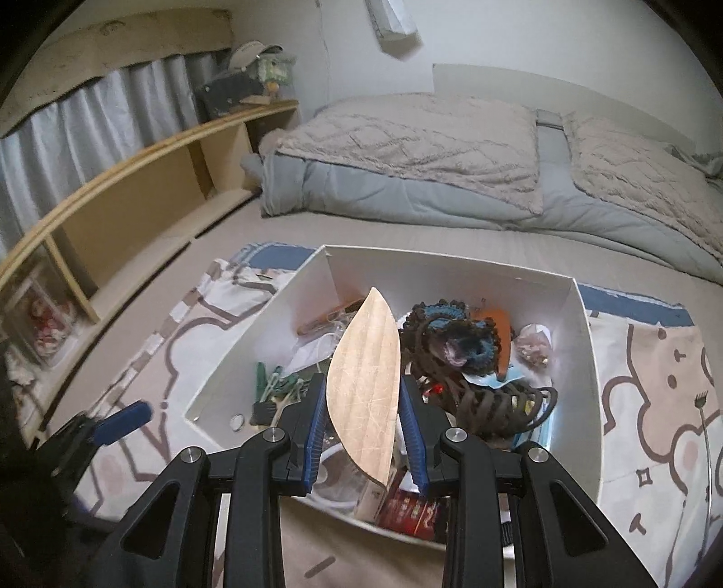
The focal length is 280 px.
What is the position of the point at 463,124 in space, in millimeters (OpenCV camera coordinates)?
(263, -494, 583)

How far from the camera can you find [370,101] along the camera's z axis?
0.685 metres

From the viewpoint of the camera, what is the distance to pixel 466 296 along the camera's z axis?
302mm

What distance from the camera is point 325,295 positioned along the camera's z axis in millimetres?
363

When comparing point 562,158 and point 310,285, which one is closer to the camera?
point 310,285

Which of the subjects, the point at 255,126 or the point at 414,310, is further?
the point at 255,126

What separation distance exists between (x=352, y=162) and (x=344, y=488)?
25.68 inches

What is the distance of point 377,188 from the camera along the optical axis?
1.996 ft

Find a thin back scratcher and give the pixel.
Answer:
(707, 452)

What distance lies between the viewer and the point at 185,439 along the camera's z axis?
264mm

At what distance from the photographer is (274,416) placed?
0.764ft

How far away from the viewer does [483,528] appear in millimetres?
42

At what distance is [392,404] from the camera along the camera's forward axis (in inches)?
4.09

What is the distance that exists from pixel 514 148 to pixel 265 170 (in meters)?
0.637

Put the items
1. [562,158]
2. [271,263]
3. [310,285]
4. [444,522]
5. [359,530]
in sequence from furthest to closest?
[562,158]
[271,263]
[310,285]
[359,530]
[444,522]

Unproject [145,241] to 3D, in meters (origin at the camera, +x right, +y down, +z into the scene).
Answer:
(-0.723, -0.231, 0.694)

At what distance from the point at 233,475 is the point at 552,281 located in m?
0.305

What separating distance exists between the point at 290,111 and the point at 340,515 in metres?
1.289
